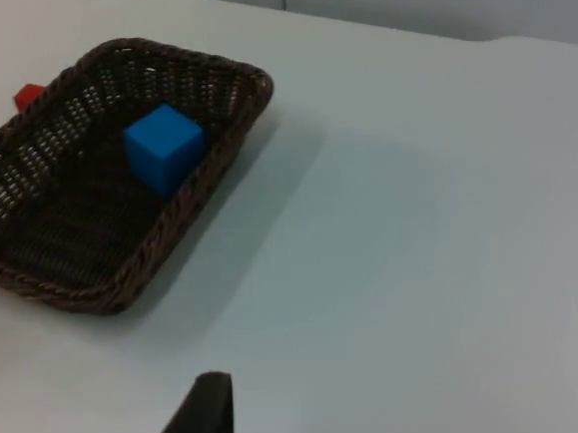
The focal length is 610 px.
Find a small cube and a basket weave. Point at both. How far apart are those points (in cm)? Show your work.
Small cube: pixel (164, 142), depth ≈ 51.0 cm
Basket weave: pixel (49, 217), depth ≈ 53.7 cm
Difference in the image plane ≈ 12.2 cm
Depth difference = 53.7 - 51.0 = 2.7 cm
Distance = √(difference in the image plane² + depth difference²) = √(12.2² + 2.7²) = 12.5 cm
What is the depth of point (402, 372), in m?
0.428
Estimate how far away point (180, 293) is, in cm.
48.4
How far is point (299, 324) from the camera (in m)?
0.459
